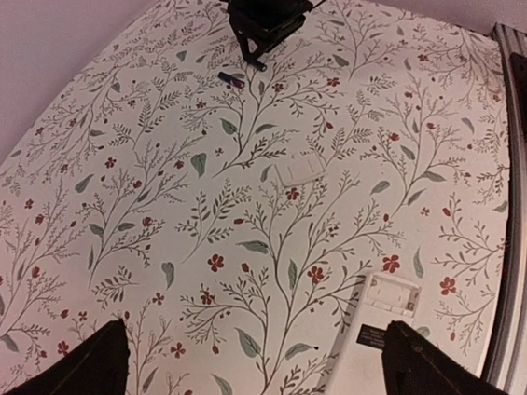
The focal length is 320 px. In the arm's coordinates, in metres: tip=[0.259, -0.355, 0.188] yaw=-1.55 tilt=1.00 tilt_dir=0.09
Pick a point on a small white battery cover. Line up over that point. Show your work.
Small white battery cover: pixel (298, 170)
Spot straight below the gripper: (279, 350)
Error right in the image ~ 0.027 m
Error up in the image ~ 0.183 m
Image right, in the arm's axes = (cos(yaw), sin(yaw)) = (cos(-1.55), sin(-1.55)) = (0.021, -1.000)
Image up, in the arm's axes = (-sin(yaw), cos(yaw)) = (1.000, 0.021)
Move = error right * image right + error up * image up = 0.027 * (0.021, -1.000) + 0.183 * (1.000, 0.021) = (0.184, -0.023) m
New position = tip + move = (0.259, -0.355) + (0.184, -0.023) = (0.443, -0.378) m
Distance to move = sqrt(0.184**2 + (-0.023)**2) = 0.185 m
Lined up before moving (within 0.02 m)? 0.185 >= 0.02, so no
